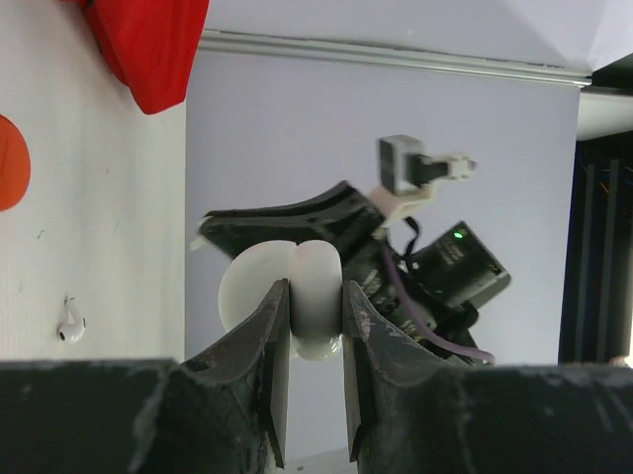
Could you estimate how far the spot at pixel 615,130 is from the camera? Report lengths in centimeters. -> Approx. 188cm.
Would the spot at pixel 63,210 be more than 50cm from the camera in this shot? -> No.
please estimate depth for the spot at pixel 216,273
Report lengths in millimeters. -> Approx. 827mm.
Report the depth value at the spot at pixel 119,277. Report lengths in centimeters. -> Approx. 39cm.
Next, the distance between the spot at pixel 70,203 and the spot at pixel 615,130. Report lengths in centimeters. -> Approx. 234cm.
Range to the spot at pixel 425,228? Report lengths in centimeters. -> Approx. 90cm.
